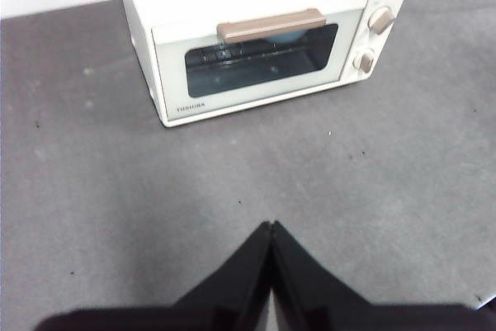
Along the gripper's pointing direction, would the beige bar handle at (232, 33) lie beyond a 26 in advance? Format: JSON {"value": false}
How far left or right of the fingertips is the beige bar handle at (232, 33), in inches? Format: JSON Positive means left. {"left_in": 1.7}
